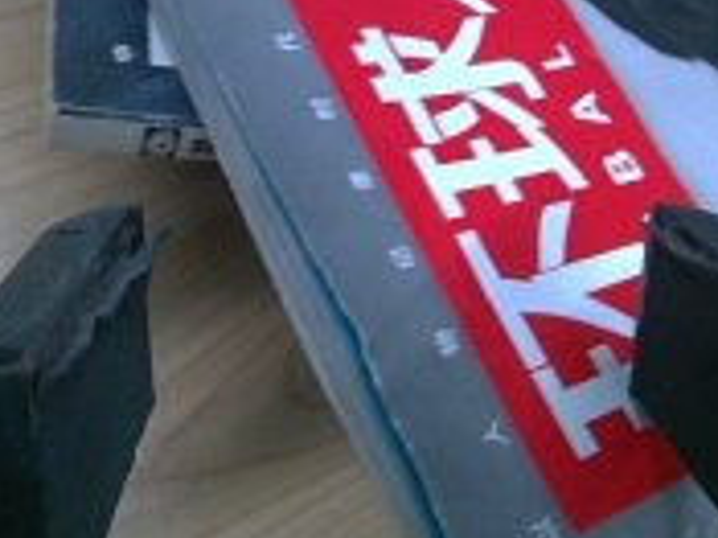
A string stretched from the dark magazine at pixel (116, 34) to the top magazine at pixel (498, 137) would measure six centimetres.
The point at (338, 285) lies at roughly eleven centimetres from the camera.
As the crow flies, the point at (465, 186) to the point at (605, 482) is four centimetres.
distance from the point at (494, 43) to the point at (330, 351) is roughly six centimetres
A string stretched from the point at (338, 285) to the point at (711, 388) would measure four centimetres.
Of the pair the top magazine at pixel (498, 137) and the point at (605, 482), the one farther out is the top magazine at pixel (498, 137).
Comparing the point at (338, 322) with the point at (494, 43), the nearer to the camera is the point at (338, 322).
